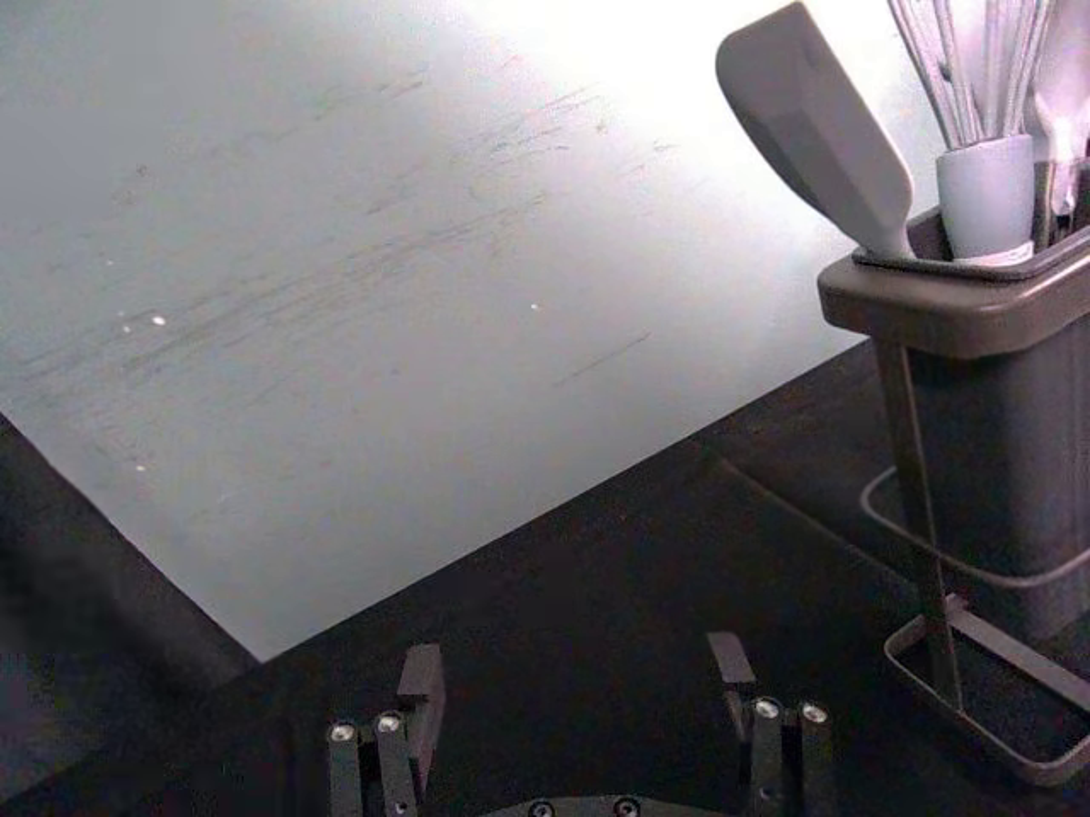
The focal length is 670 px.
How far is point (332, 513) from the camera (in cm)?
69.7
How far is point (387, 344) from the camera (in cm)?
66.4
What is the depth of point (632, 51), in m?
0.659
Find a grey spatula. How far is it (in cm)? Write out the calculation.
Position in the image: (796, 102)
Edge pixels: (779, 172), (870, 114)
Span in the image = √((870 - 779)² + (172 - 114)²) = 108 px
Real span ≈ 2.4 cm
Depth = focal length · real span / span in the image = 670 · 2.4 / 108 = 14.9 cm
